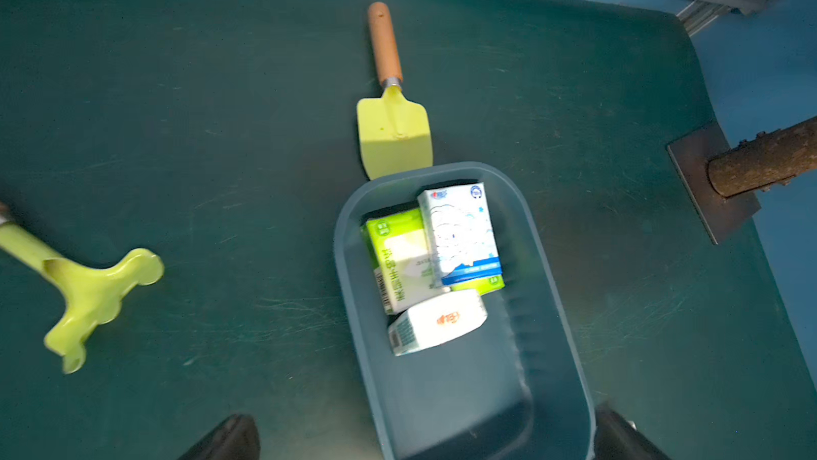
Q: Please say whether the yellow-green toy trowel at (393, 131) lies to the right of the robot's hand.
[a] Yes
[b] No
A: b
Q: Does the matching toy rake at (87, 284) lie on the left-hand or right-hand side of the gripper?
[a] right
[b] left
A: b
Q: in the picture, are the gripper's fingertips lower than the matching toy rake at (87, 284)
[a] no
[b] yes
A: b
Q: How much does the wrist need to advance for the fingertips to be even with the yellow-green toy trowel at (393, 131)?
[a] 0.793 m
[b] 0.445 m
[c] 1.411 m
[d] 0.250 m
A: d
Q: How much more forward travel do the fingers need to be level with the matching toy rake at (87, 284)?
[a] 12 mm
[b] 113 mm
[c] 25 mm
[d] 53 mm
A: b
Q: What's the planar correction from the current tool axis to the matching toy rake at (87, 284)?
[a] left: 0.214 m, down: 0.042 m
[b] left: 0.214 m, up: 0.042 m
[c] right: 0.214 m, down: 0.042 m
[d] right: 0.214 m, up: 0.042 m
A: a
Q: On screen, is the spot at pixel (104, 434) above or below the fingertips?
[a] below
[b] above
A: a
